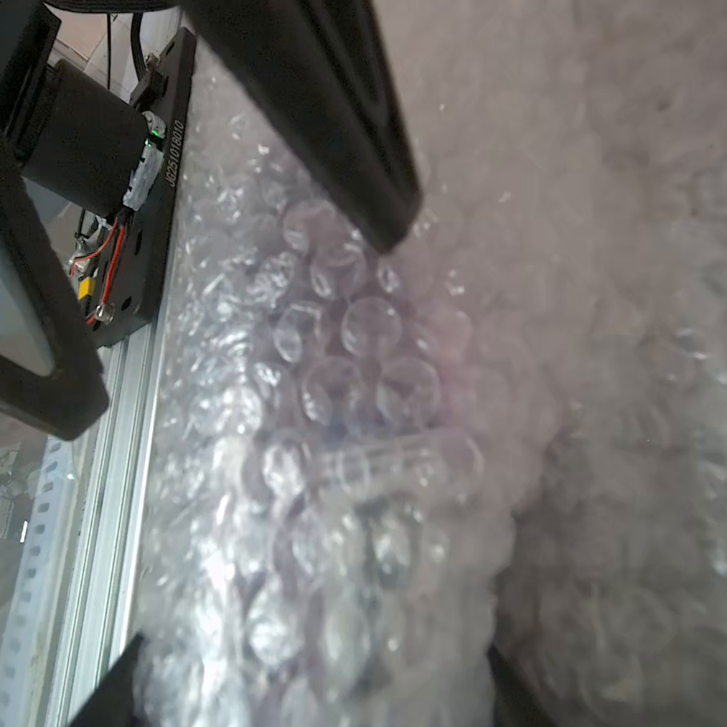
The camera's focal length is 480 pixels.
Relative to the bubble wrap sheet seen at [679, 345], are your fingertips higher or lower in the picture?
Lower.
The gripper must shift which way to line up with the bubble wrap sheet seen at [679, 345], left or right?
Right.
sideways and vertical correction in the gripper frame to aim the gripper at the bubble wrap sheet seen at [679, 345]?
2.4 in right, 2.2 in up.
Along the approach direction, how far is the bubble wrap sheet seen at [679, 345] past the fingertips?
0.4 in.
